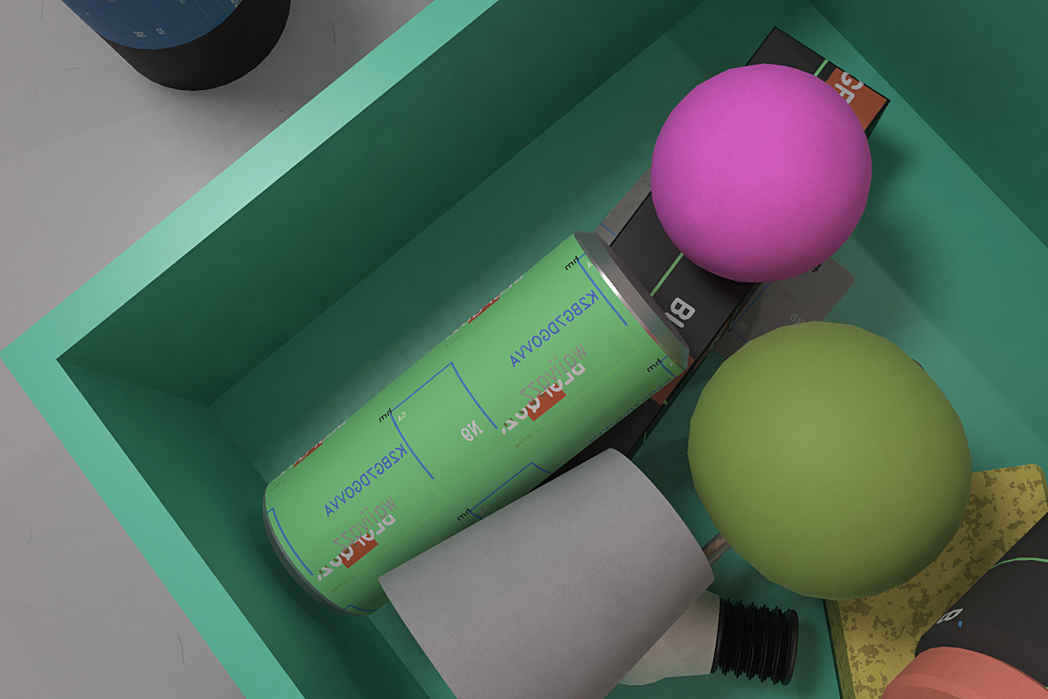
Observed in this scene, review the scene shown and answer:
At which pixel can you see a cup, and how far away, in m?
(553, 587), 0.306 m

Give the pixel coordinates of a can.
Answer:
(472, 423)

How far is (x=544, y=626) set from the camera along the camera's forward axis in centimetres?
30.2

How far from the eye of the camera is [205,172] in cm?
45.3

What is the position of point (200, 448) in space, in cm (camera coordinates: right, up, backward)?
(-10.8, -3.3, -38.2)

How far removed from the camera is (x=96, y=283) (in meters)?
0.32

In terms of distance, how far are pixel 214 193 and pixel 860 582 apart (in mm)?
208

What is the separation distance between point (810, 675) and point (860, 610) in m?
0.04

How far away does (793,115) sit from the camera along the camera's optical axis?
0.32m

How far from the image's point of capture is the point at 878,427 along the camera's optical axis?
0.29 meters

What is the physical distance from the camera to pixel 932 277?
1.367 feet

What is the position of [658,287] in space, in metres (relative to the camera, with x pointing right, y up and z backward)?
(0.045, 0.021, -0.385)

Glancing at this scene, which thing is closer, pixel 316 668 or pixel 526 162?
pixel 316 668

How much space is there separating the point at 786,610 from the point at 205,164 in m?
0.28

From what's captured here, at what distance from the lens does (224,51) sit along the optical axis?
0.44 metres

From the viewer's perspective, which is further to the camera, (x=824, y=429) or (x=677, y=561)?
(x=677, y=561)

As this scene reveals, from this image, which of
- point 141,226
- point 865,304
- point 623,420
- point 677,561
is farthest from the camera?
point 141,226

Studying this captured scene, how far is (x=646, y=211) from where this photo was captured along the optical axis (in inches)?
15.32

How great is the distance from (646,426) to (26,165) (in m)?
0.27
